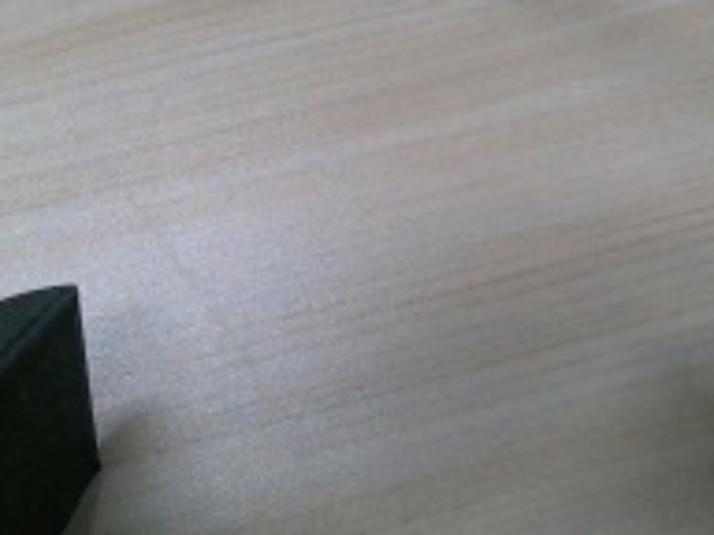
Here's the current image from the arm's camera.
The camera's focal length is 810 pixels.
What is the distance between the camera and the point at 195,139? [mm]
142 millimeters

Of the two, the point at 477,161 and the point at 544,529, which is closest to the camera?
The point at 544,529

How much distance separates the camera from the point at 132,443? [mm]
112 millimeters

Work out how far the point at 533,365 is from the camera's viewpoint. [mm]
123 millimeters

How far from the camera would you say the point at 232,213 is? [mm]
135 millimeters

